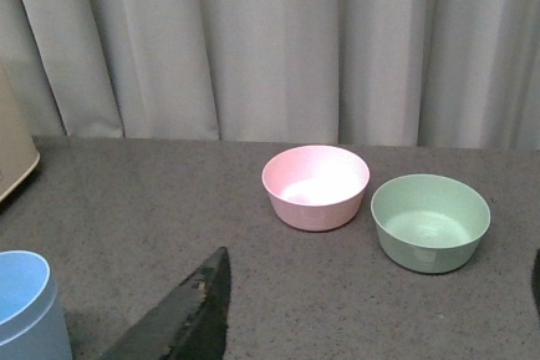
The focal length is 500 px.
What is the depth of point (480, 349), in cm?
40.8
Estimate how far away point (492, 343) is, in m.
0.415
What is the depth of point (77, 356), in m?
0.406
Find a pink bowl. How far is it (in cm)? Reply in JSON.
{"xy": [315, 183], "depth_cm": 60.9}
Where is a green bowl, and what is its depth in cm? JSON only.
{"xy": [432, 217], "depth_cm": 54.8}
